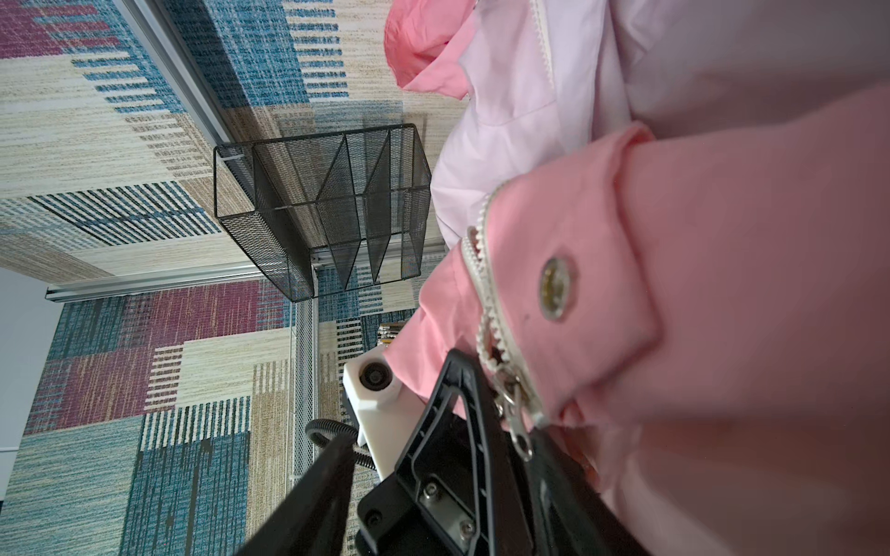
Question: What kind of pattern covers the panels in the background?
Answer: A multicolored patchwork of blocks and stripes.

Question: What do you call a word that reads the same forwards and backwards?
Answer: A word that reads the same in both directions is called a palindrome.

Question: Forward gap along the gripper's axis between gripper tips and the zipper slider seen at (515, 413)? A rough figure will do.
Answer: 20 mm

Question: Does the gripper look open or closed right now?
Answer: The gripper looks partly open, with a gap between its black fingers.

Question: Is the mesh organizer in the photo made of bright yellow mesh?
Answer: No, the mesh is black.

